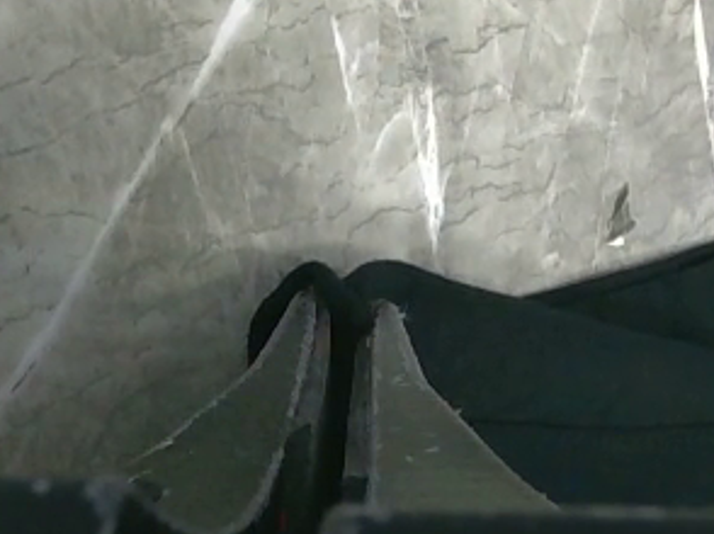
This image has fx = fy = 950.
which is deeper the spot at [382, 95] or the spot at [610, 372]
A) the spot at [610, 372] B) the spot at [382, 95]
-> A)
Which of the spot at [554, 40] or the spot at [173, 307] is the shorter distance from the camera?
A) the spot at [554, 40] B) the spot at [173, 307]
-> B)
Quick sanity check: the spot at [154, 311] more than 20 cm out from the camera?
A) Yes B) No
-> B)
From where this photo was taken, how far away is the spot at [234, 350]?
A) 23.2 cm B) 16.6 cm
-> B)
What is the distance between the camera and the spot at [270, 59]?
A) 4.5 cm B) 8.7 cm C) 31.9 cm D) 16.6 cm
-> D)
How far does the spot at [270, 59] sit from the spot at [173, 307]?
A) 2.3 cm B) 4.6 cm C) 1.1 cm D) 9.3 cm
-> B)
